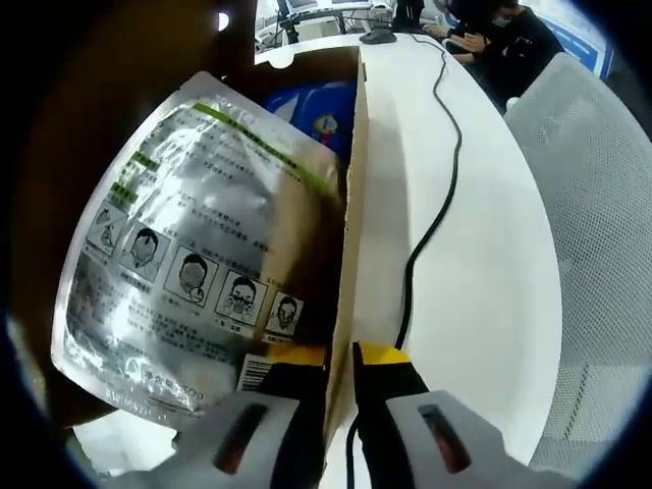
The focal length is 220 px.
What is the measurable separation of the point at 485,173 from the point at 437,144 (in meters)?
0.055

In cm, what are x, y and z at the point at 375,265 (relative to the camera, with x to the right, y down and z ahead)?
(2.6, 1.2, 14.7)

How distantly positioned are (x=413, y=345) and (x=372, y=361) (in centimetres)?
5.4

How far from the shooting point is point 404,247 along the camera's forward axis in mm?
148

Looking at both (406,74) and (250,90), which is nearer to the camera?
(250,90)

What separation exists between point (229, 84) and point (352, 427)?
32.3cm

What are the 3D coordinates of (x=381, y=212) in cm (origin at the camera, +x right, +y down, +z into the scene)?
(3.3, -2.8, 16.1)

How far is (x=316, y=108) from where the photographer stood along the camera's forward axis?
5.28 inches

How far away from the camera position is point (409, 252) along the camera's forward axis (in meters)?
0.146

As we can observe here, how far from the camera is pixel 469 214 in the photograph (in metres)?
0.148

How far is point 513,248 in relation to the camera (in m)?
0.130

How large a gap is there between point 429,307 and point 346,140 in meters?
0.121

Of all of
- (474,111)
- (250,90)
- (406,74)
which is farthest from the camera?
(406,74)

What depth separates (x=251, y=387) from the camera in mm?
73

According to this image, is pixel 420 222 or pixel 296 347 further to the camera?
pixel 420 222

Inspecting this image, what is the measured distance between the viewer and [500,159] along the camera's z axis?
0.528 ft

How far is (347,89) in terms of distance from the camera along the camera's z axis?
0.149 meters
